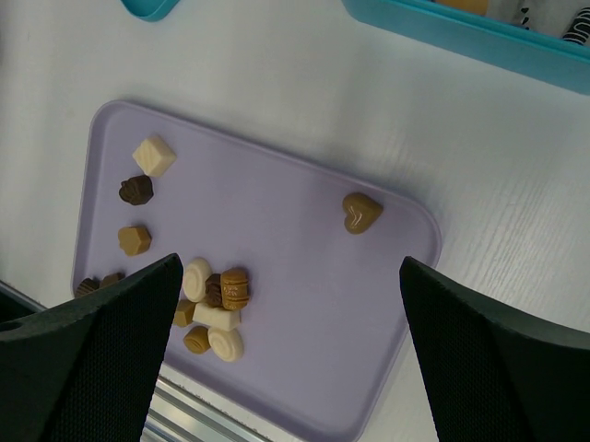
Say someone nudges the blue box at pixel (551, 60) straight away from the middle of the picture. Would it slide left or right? right
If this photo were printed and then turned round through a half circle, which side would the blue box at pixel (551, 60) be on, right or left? left
